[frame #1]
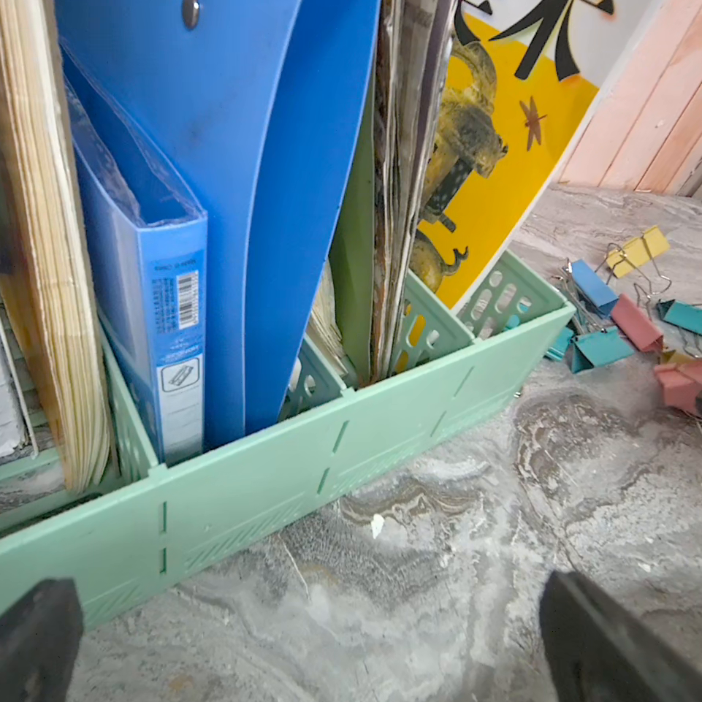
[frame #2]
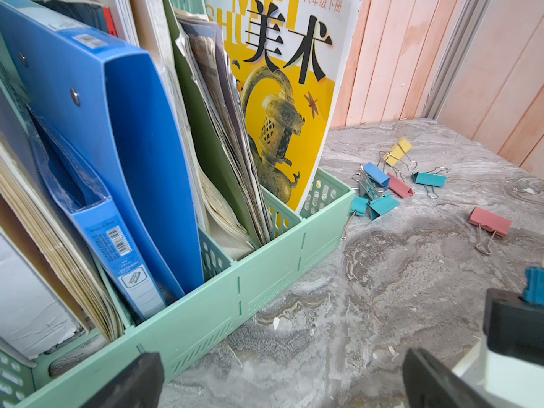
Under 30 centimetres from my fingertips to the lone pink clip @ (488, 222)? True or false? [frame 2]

false

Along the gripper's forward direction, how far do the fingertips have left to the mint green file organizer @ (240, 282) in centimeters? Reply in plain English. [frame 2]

The mint green file organizer @ (240, 282) is 10.7 centimetres ahead.

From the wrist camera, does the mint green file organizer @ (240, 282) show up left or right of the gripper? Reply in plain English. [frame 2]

Easy: left.

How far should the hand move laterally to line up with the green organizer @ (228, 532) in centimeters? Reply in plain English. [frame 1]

3.5 centimetres left, approximately.

